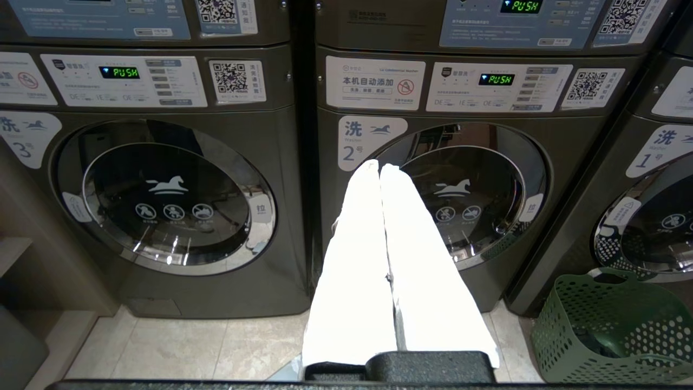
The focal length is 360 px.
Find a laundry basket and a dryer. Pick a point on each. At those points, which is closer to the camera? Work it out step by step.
Laundry basket: at (634, 320), depth ≈ 119.7 cm
Dryer: at (148, 131), depth ≈ 77.4 cm
Comparison: 77.4 < 119.7
Answer: dryer
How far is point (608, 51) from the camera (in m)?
0.677
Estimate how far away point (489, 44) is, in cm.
65.2
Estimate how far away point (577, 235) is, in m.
1.032
